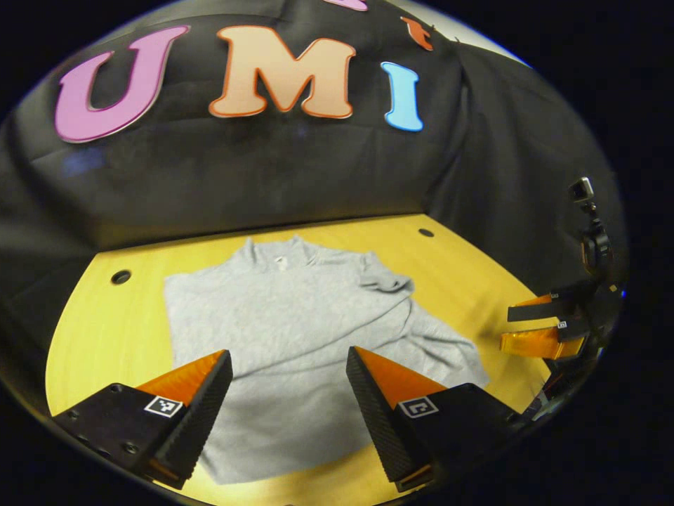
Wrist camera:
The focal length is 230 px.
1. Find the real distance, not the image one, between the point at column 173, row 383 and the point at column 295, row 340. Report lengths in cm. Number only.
21.4
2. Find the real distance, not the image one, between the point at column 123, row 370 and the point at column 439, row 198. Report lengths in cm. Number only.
103.7
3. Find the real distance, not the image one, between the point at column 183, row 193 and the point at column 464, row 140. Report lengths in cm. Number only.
96.0
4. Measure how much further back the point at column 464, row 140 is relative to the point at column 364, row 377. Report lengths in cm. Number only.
57.2
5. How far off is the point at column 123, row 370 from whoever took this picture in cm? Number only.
15.4
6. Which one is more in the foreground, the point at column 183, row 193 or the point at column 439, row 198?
point at column 183, row 193
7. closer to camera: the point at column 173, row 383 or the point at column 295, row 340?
point at column 173, row 383
